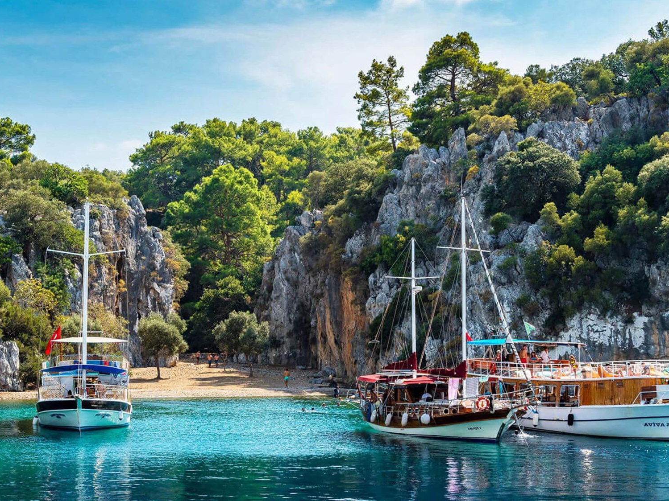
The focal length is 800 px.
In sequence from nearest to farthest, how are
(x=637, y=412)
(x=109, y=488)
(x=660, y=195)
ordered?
(x=109, y=488), (x=637, y=412), (x=660, y=195)

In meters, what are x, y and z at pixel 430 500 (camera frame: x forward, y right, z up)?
(26.36, 3.17, -8.26)

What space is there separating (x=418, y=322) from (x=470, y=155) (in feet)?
58.0

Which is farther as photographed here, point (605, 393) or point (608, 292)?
point (608, 292)

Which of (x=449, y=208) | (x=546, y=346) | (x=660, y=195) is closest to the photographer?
(x=546, y=346)

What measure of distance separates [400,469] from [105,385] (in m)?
19.9

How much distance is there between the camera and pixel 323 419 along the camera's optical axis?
5209cm

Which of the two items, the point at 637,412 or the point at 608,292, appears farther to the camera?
the point at 608,292

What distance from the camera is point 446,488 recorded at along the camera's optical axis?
2856 centimetres

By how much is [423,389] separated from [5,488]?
24292 mm

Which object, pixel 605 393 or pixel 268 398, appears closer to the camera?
pixel 605 393

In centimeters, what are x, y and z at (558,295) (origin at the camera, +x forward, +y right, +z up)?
(6406, 1799, -359)

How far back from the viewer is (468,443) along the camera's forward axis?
40968 mm

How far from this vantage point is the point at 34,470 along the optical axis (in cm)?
3177

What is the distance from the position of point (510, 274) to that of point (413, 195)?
16661 millimetres

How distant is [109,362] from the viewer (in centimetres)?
4644

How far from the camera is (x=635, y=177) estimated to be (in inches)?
2655

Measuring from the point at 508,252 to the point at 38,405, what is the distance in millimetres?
39233

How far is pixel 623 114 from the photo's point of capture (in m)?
76.2

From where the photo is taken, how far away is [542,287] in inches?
2539

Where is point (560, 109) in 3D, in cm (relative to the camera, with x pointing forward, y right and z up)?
(7894, 2234, 1394)

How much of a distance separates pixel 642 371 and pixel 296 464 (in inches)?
846

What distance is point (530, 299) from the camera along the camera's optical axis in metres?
64.2
